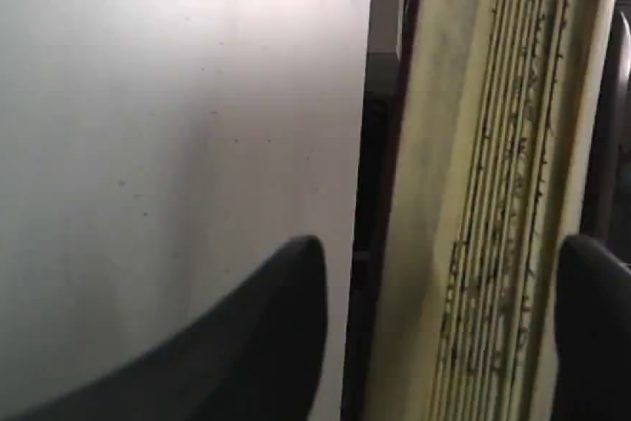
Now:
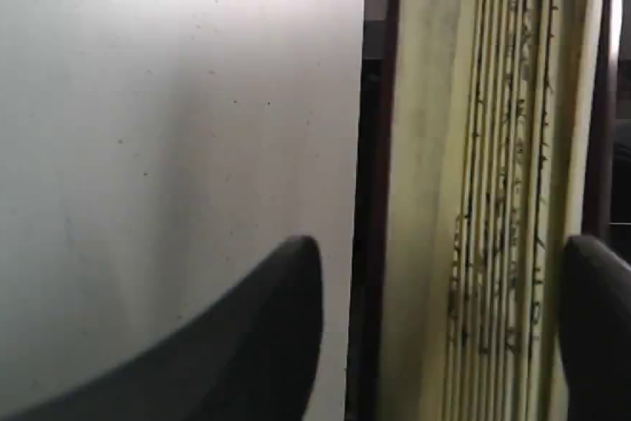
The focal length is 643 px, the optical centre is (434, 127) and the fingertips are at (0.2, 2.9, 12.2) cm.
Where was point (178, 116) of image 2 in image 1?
[182, 152]
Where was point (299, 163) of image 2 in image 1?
[300, 193]
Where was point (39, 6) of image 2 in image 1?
[50, 53]
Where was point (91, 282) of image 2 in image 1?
[89, 298]
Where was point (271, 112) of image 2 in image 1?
[273, 146]
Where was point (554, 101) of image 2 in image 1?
[553, 141]
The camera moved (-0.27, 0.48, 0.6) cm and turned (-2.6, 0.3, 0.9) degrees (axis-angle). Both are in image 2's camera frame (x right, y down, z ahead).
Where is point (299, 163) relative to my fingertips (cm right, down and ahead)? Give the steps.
In image 1: (300, 193)
Lens distortion: small
Corrected for the turn = (300, 193) rotated by (2.6, -0.3, -0.9) degrees = (298, 166)
Disparity in y = 166 - 163 = 3 px, too small to triangulate
Depth by eye ~ 37.3 cm
Right of the camera = (x - centre x) * depth / focal length = (299 - 434) * 37.3 / 643 = -7.8 cm
Down from the camera = (y - centre y) * depth / focal length = (163 - 127) * 37.3 / 643 = 2.1 cm
From the fingertips = (right, down, depth) - fingertips = (-7.8, 2.1, 37.3) - (0.2, 2.9, 12.2) = (-8.0, -0.8, 25.1) cm
If I closed now, would that point be between the fingertips? no
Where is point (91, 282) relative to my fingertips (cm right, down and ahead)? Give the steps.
In image 1: (89, 298)
Lens distortion: small
Corrected for the turn = (89, 298) rotated by (2.6, -0.3, -0.9) degrees = (91, 273)
Disparity in y = 273 - 282 = -9 px, too small to triangulate
Depth by eye ~ 17.1 cm
Right of the camera = (x - centre x) * depth / focal length = (91 - 434) * 17.1 / 643 = -9.1 cm
Down from the camera = (y - centre y) * depth / focal length = (282 - 127) * 17.1 / 643 = 4.1 cm
From the fingertips = (right, down, depth) - fingertips = (-9.1, 4.1, 17.1) - (0.2, 2.9, 12.2) = (-9.3, 1.2, 4.9) cm
If I closed now, would that point be between the fingertips? no
